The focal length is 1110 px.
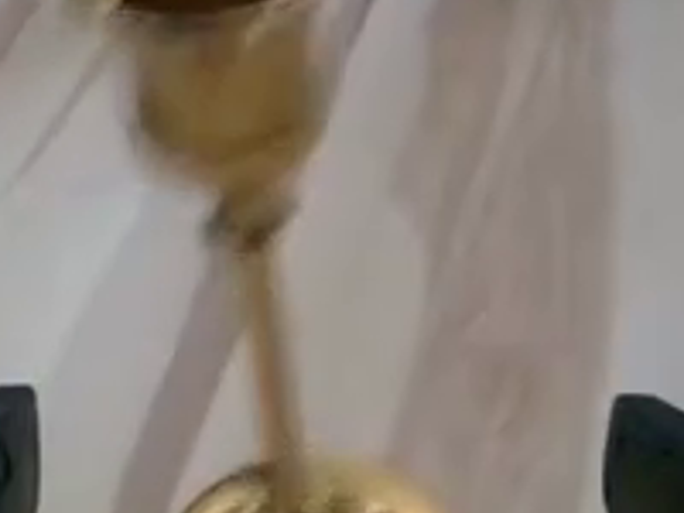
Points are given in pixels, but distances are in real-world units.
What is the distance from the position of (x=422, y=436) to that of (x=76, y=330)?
0.10 meters

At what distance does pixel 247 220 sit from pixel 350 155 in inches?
7.45

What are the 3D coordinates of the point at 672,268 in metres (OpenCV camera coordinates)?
(0.084, 0.003, 0.296)

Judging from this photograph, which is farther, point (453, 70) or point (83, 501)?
point (453, 70)

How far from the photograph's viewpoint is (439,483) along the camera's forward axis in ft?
0.84

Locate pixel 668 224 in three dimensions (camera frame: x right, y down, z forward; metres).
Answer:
(0.086, -0.009, 0.308)

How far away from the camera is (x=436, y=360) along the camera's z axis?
0.28m

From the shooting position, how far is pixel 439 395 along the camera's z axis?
272 mm

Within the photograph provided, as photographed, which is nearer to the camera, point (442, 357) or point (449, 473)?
point (449, 473)

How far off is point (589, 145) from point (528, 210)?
3.3cm

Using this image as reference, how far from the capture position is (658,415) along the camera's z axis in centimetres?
10.1

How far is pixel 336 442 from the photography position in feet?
0.86

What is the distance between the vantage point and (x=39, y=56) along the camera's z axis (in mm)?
373

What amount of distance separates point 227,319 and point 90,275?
0.04 metres

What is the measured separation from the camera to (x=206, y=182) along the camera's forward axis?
13.6cm

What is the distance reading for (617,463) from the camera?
0.346 ft

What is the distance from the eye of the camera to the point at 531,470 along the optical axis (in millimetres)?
257

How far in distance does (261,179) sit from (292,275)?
167 millimetres

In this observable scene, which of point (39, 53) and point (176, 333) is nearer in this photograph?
point (176, 333)

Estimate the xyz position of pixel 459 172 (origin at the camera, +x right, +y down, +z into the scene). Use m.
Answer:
(0.033, -0.024, 0.325)

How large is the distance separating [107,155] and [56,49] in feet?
0.20

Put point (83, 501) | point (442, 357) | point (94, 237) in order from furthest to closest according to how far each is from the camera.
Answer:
point (94, 237) → point (442, 357) → point (83, 501)

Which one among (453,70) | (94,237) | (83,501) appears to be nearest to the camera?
(83,501)
